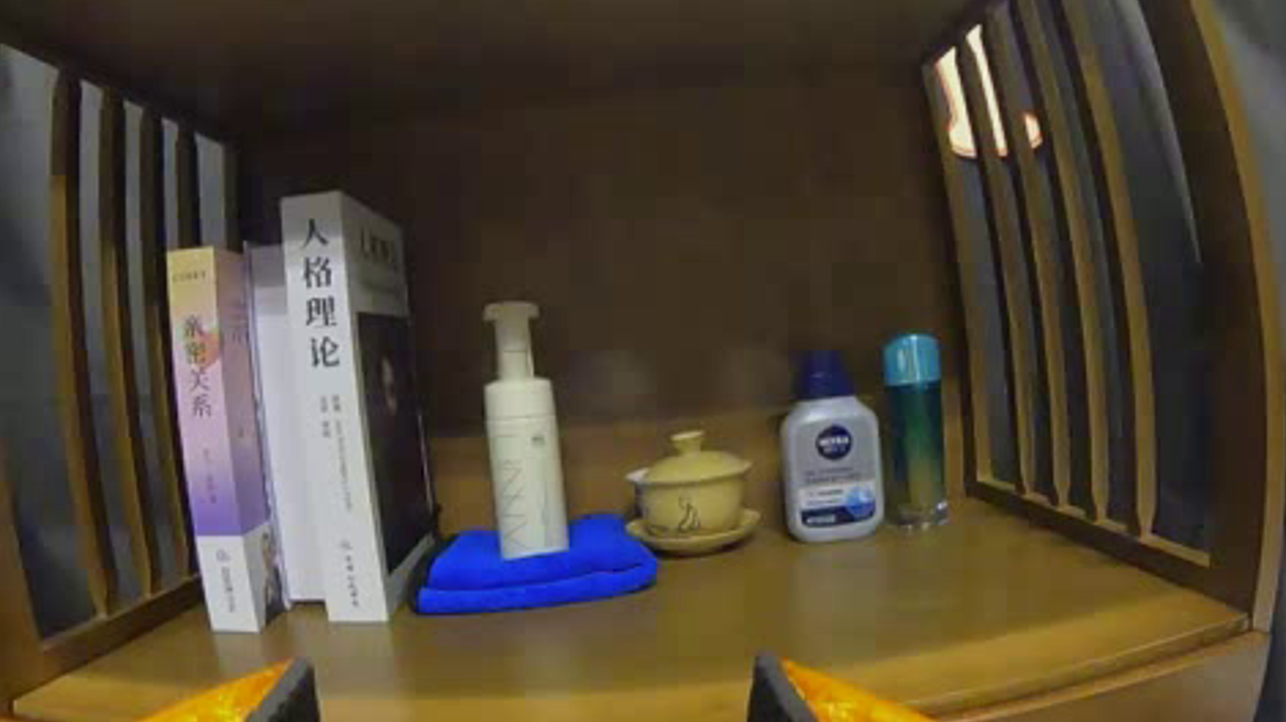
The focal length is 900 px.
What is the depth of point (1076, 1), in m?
0.386
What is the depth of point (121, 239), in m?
0.468
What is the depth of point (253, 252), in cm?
49.6
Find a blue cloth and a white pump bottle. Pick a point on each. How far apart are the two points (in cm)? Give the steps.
Blue cloth: pixel (603, 567), depth ≈ 47.0 cm
White pump bottle: pixel (518, 397), depth ≈ 53.1 cm
Difference across the image ≈ 11.2 cm
Depth difference = 53.1 - 47.0 = 6.1 cm
Distance = √(difference across the image² + depth difference²) = √(11.2² + 6.1²) = 12.8 cm
